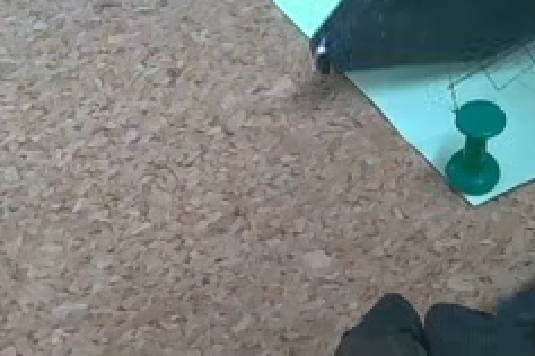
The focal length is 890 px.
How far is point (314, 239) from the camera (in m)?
0.12
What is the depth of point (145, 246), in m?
0.11
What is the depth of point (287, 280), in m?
0.11
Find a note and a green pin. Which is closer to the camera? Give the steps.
Note: at (533, 75), depth ≈ 14.6 cm
Green pin: at (475, 143), depth ≈ 12.0 cm
Depths: 12.0 < 14.6
Closer: green pin
